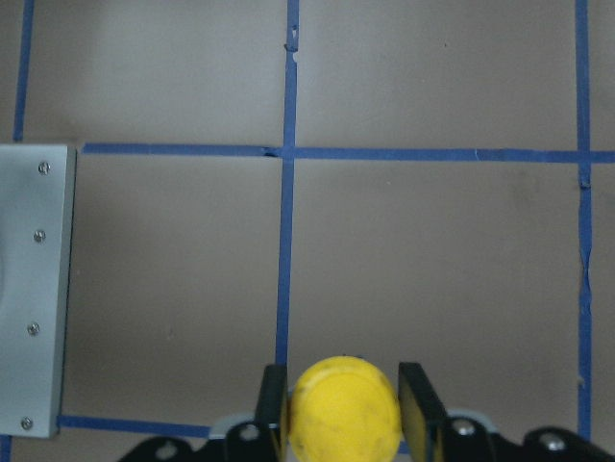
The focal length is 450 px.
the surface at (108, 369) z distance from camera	382 mm
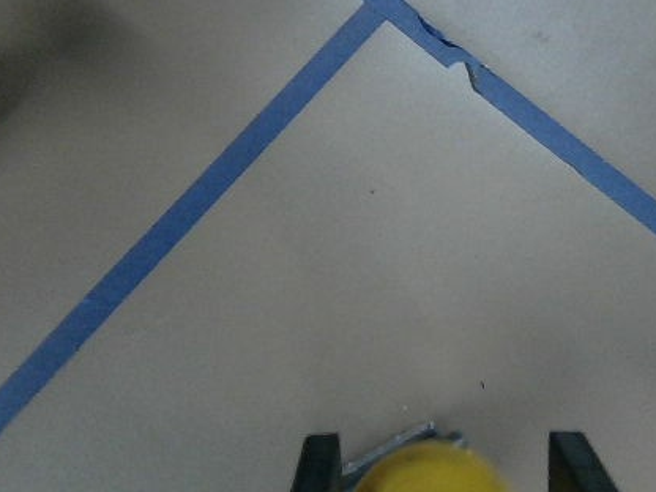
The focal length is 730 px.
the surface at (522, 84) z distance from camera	259 mm
